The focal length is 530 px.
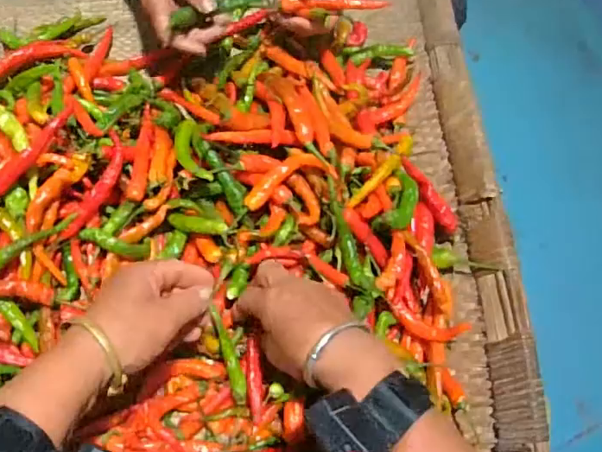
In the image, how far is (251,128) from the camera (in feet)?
1.589

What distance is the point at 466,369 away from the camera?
45.0cm

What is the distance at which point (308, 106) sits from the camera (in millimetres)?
500

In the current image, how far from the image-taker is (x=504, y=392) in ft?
1.355

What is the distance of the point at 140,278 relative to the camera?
32.5 cm

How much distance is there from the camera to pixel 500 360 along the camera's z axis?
421 millimetres

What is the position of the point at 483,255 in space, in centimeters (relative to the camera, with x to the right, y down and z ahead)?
(16.9, 2.3, 46.7)

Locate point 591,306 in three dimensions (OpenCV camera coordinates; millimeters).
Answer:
(693, 159, 1108)

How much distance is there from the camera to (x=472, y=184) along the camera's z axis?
1.632ft

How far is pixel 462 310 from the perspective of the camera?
0.473m

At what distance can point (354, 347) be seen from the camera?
0.348 meters
